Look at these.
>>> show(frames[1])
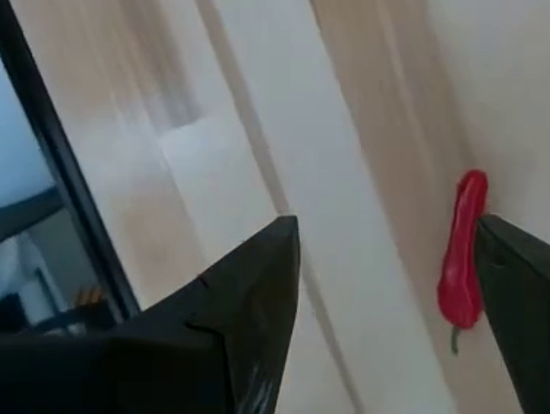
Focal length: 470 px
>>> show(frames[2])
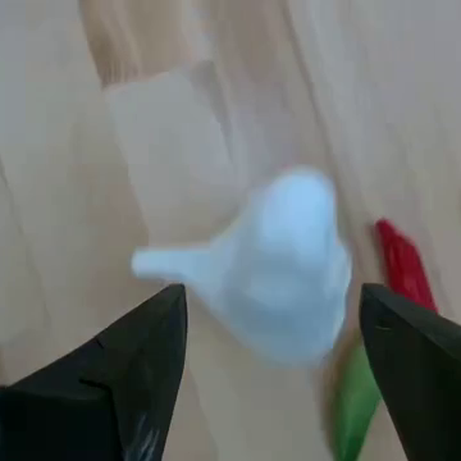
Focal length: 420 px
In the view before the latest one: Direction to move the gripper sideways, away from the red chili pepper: left.
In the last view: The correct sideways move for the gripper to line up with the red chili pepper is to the right.
